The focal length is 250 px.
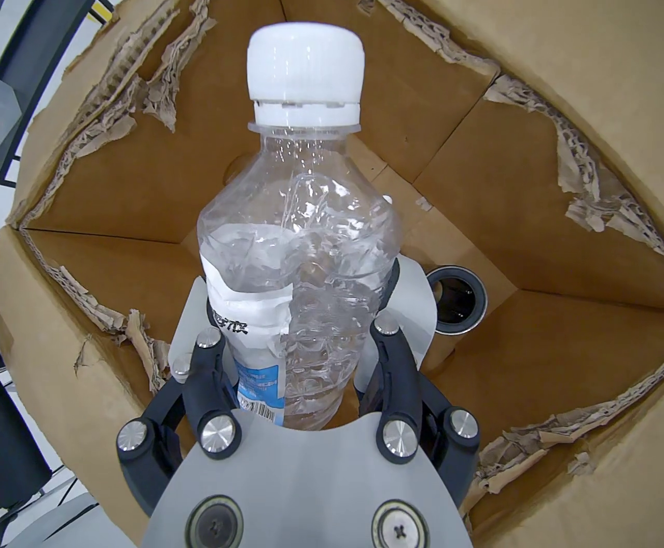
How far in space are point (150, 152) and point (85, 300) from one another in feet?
0.35

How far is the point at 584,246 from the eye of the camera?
0.13 m

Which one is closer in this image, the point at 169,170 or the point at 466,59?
the point at 466,59

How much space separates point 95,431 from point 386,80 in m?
0.27

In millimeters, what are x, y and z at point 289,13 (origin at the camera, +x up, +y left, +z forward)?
(167, 19, 155)

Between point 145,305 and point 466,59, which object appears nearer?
point 466,59

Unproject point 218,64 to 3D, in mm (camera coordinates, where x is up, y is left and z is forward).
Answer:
(135, 68, 161)

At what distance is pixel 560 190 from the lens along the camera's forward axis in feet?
0.38

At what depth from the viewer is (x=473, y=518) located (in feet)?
0.37

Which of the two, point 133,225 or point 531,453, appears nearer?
point 531,453

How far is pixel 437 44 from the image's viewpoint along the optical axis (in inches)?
4.19

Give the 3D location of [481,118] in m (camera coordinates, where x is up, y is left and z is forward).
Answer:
(0.075, -0.084, 0.121)

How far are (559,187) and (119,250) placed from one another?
0.29m

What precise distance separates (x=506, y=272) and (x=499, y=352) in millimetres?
85

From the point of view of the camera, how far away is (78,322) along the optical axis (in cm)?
13.8

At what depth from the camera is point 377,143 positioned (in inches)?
9.27

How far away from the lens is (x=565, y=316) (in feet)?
0.53

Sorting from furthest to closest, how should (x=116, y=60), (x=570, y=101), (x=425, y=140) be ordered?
(x=425, y=140), (x=116, y=60), (x=570, y=101)

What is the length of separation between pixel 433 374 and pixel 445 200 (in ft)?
0.56

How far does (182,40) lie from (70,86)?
8.1 cm

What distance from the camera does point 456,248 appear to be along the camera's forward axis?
249 mm

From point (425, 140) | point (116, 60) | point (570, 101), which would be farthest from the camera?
point (425, 140)

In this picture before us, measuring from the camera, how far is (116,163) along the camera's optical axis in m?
0.16
